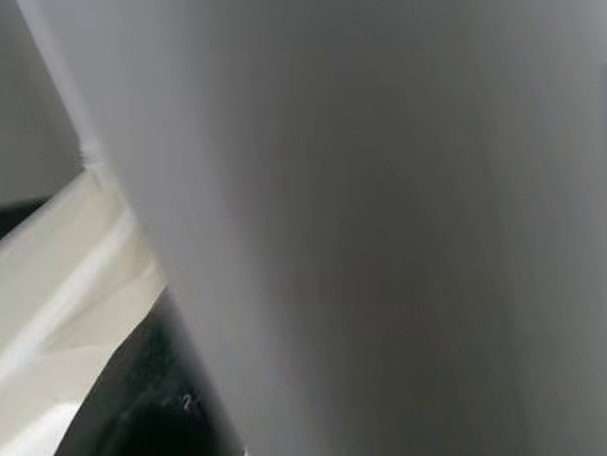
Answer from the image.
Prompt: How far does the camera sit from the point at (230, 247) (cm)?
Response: About 6.3 cm

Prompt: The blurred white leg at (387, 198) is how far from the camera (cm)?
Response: About 5.0 cm

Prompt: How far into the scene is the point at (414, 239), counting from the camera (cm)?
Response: About 5.2 cm

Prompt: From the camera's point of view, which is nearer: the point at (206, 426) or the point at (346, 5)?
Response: The point at (346, 5)

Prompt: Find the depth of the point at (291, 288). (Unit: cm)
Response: About 5.9 cm

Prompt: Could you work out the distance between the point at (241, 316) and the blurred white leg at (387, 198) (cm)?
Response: About 2.3 cm

